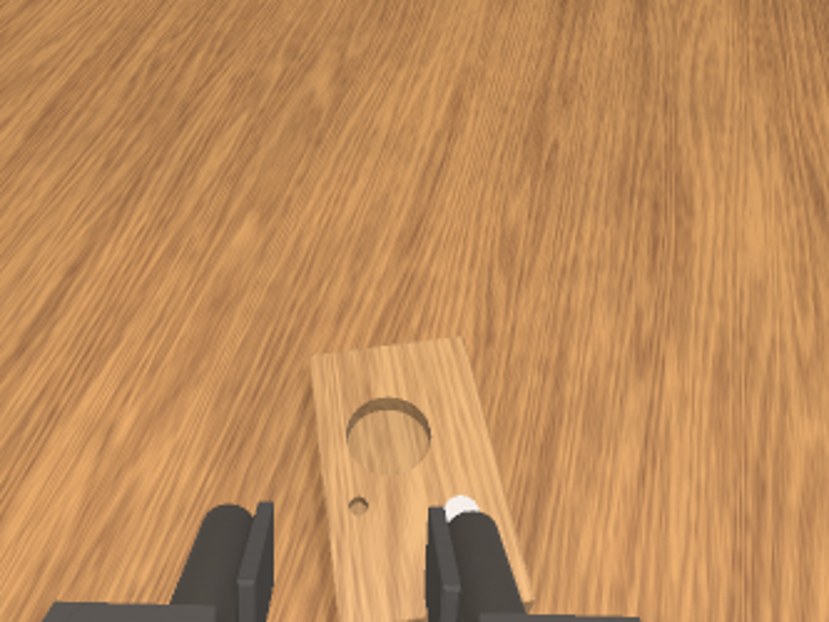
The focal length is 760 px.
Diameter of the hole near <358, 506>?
0.7 cm

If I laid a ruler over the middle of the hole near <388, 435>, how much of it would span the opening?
3.0 cm

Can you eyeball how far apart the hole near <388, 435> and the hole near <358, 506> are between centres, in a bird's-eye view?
2.8 cm

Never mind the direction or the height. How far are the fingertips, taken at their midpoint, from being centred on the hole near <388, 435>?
8.4 cm

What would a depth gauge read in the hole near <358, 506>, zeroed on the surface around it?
0.5 cm

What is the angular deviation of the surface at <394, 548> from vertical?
90°

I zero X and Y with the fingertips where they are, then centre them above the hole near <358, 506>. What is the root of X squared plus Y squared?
5.7 cm

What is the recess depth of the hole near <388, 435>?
1.0 cm

